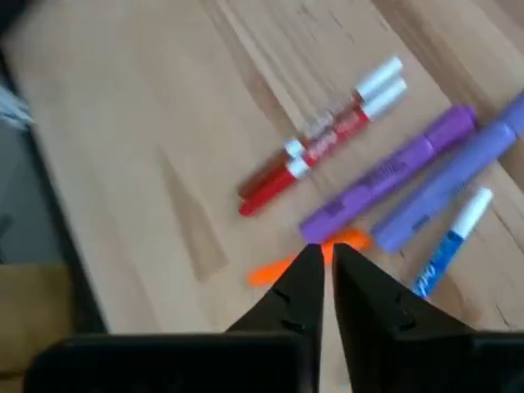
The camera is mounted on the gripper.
In the camera image, which one lacks the other on its right side: the lilac marker at 451,127 or the orange marker at 262,277? Answer: the lilac marker
If the orange marker at 262,277 and the blue marker at 473,211 traded places, would the orange marker at 262,277 end up to the left or right of the blue marker at 473,211? Answer: right
With a gradient filter shading the lower part of the frame, which of the blue marker at 473,211 or the lilac marker at 451,127 receives heavier shading? Answer: the blue marker
If this photo were flipped top-to-bottom, on which side would the blue marker at 473,211 appear, left or right? Answer: right
If y increases upward from the bottom of the image, is the y of the blue marker at 473,211 minus the y of the lilac marker at 451,127 positive or negative? Answer: negative
